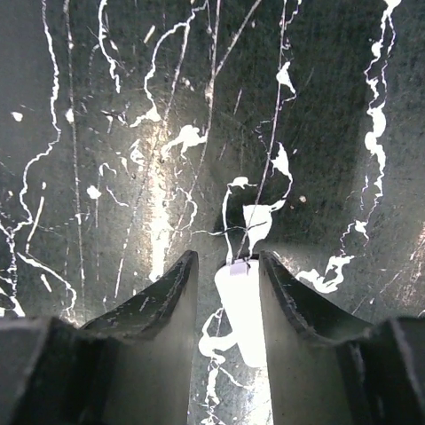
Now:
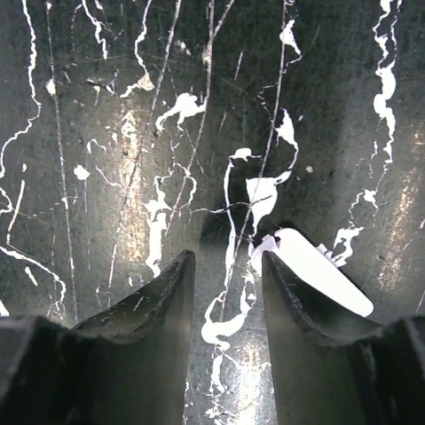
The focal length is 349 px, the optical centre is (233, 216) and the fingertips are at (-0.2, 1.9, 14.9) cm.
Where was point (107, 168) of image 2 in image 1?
[117, 189]
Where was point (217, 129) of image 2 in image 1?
[217, 158]
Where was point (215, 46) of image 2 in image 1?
[216, 84]
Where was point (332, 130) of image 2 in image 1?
[324, 164]
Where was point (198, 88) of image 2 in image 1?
[200, 121]
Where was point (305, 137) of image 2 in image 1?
[299, 169]
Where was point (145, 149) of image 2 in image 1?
[151, 174]
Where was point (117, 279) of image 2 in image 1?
[123, 290]
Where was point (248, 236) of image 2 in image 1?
[243, 258]
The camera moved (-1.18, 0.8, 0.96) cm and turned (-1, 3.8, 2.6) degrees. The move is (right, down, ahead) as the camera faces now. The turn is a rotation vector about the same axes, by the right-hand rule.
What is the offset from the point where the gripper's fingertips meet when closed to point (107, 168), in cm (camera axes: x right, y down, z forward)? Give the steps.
Same point in image 1: (117, 189)
Lens distortion: small
With the camera's turn undone = (117, 189) rotated by (1, -3.8, -2.6) degrees = (89, 188)
Shift in y = 188 - 168 = 20 px
Pixels from centre = 188 - 216 = -28 px
Depth = (focal length * move down - pixels from centre * move ahead) / shift = (349 * 0.8 - (-28) * 0.96) / 20 = (279.2 - (-26.88)) / 20 = 306.08 / 20 = 15.3 cm
Right of the camera = (x - centre x) * depth / focal length = (107 - 233) * 15.3 / 349 = -5.5 cm
Down from the camera = (y - centre y) * depth / focal length = (168 - 216) * 15.3 / 349 = -2.1 cm
From the fingertips = (right, down, depth) - fingertips = (-5.5, -2.1, 15.3) - (-0.2, 1.9, 14.9) = (-5.3, -4.0, 0.4) cm
Between the fingers? no
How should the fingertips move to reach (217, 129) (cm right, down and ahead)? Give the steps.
Same point in image 1: (217, 158)
Lens distortion: small
With the camera's turn undone = (217, 158) rotated by (1, -3.8, -2.6) degrees = (191, 153)
Shift in x = 191 - 217 = -26 px
Pixels from centre = 191 - 233 = -42 px
Depth = (focal length * move right - pixels from centre * move ahead) / shift = (349 * (-1.18) - (-42) * 0.96) / (-26) = (-411.82 - (-40.32)) / (-26) = -371.5 / (-26) = 14.3 cm
Right of the camera = (x - centre x) * depth / focal length = (217 - 233) * 14.3 / 349 = -0.7 cm
Down from the camera = (y - centre y) * depth / focal length = (129 - 216) * 14.3 / 349 = -3.6 cm
From the fingertips = (right, down, depth) - fingertips = (-0.7, -3.6, 14.3) - (-0.2, 1.9, 14.9) = (-0.5, -5.5, -0.6) cm
Between the fingers? no
